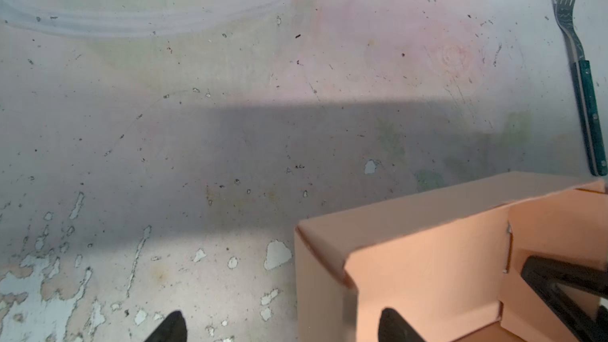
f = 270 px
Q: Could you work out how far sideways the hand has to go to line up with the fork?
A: That's 32.9 cm right.
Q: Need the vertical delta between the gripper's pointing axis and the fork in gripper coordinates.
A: Estimate: 10.4 cm up.
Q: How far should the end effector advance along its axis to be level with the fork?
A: About 28.8 cm, forward only.
